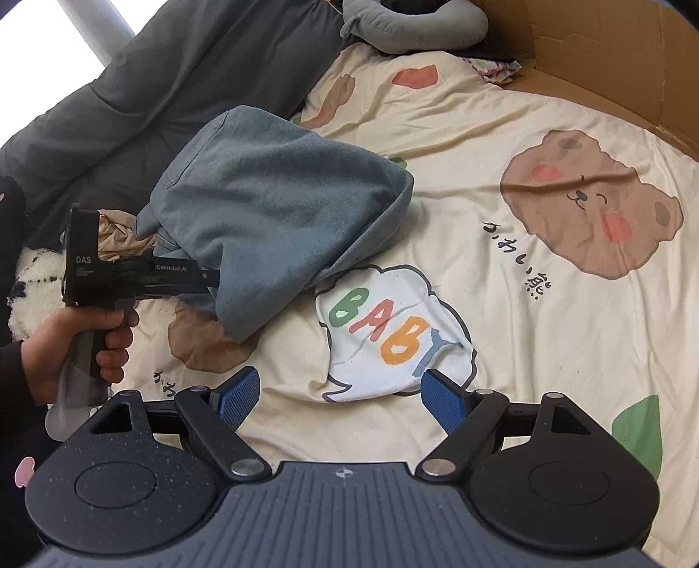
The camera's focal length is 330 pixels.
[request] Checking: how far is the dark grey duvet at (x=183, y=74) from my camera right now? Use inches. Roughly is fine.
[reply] 18in
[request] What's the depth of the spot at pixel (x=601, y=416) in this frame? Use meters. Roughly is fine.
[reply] 0.17m
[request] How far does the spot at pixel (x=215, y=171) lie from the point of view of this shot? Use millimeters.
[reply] 345mm
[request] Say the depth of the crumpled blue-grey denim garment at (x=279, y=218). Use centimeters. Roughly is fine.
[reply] 34cm
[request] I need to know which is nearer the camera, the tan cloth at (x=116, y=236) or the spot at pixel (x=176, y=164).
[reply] the spot at pixel (x=176, y=164)
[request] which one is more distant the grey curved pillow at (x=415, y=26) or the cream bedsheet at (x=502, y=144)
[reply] the grey curved pillow
